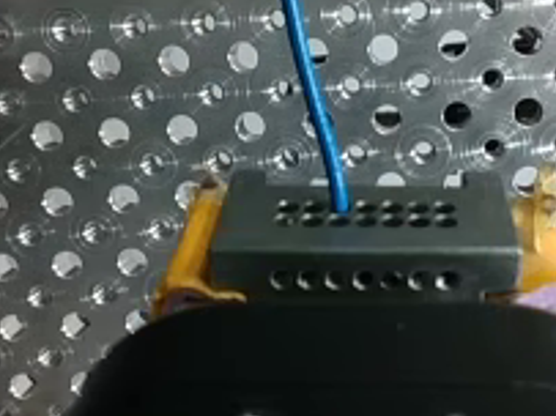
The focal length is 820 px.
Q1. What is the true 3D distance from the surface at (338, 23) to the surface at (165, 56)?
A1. 5.1 centimeters

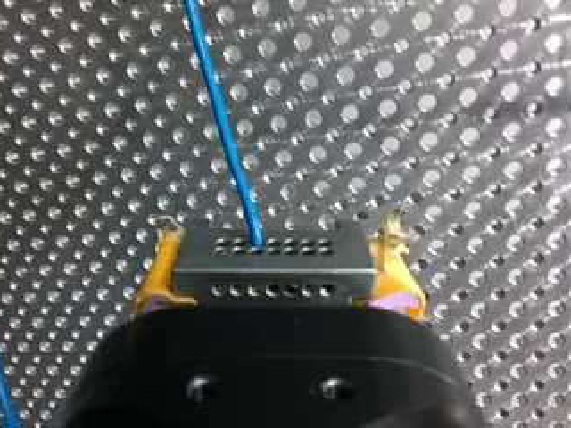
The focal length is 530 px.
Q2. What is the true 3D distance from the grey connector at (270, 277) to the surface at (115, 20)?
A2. 24.5 centimeters

